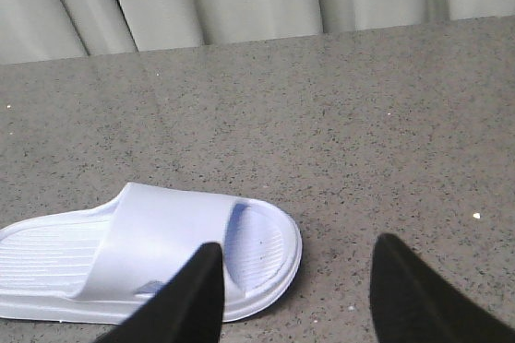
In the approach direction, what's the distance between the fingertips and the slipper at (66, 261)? ~18 cm
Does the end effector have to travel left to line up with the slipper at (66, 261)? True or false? true
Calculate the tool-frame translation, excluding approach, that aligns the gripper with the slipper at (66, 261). left 16 cm and down 12 cm
